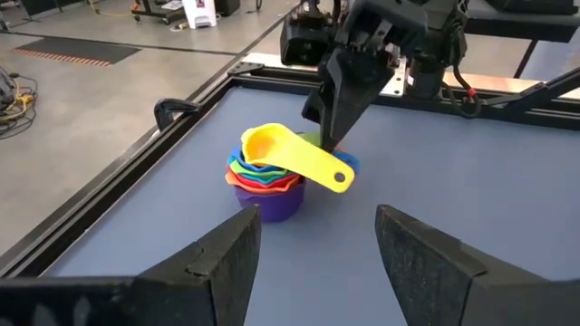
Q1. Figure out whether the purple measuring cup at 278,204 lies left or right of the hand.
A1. left

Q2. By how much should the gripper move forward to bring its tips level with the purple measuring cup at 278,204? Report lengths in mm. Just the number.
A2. 185

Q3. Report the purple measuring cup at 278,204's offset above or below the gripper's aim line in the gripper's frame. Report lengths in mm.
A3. 91 down

